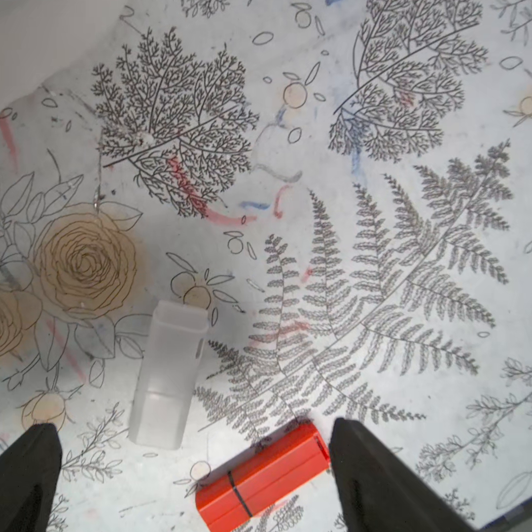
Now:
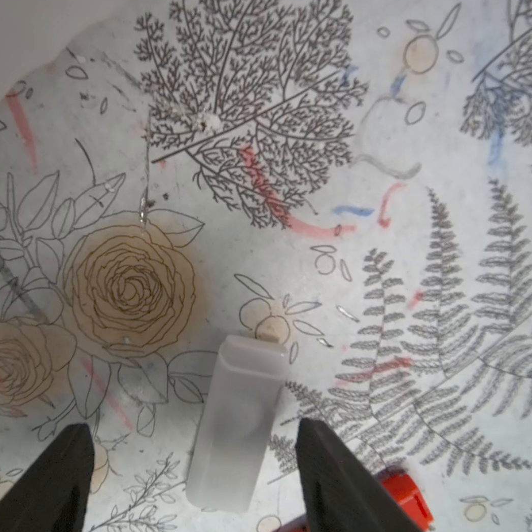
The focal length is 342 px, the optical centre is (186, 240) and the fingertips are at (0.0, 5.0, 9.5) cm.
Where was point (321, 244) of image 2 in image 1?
[232, 230]
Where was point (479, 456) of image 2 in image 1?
[371, 408]
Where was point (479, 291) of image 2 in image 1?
[355, 268]
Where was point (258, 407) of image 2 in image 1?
[187, 363]
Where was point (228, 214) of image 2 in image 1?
[160, 206]
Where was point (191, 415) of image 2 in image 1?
[133, 369]
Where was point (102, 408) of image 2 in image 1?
[61, 361]
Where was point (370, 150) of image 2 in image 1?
[264, 161]
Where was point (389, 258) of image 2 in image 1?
[284, 242]
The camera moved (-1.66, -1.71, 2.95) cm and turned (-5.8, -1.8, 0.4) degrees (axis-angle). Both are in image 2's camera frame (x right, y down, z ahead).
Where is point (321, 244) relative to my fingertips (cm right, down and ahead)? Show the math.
Match in image 1: (232, 230)
Lens distortion: small
Without the rotation = (232, 230) rotated by (5.8, 1.8, -0.4) degrees = (243, 195)
Shift in x = 243 - 321 = -78 px
Pixels from centre = 243 - 186 = 57 px
Depth = (focal length × move right - pixels from centre × move ahead) / shift = (342 × (-1.66) - 57 × 2.95) / (-78) = (-567.72 - 168.15) / (-78) = -735.87 / (-78) = 9.4 cm
Right of the camera = (x - centre x) × depth / focal length = (321 - 186) × 9.4 / 342 = 3.7 cm
Down from the camera = (y - centre y) × depth / focal length = (244 - 240) × 9.4 / 342 = 0.1 cm
Offset = (right, down, depth) - fingertips = (3.7, 0.1, 9.4) - (0.0, 5.0, 9.5) = (3.7, -4.9, -0.1) cm
Between the fingers? no
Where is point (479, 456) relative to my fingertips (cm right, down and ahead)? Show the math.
Match in image 1: (371, 408)
Lens distortion: small
Without the rotation = (371, 408) rotated by (5.8, 1.8, -0.4) degrees = (378, 368)
Shift in x = 378 - 479 = -101 px
Pixels from centre = 378 - 186 = 192 px
Depth = (focal length × move right - pixels from centre × move ahead) / shift = (342 × (-1.66) - 192 × 2.95) / (-101) = (-567.72 - 566.4) / (-101) = -1134.12 / (-101) = 11.2 cm
Right of the camera ≈ 9.6 cm
Down from the camera ≈ 6.7 cm
Offset = (right, down, depth) - fingertips = (9.6, 6.7, 11.2) - (0.0, 5.0, 9.5) = (9.6, 1.7, 1.7) cm
Between the fingers? no
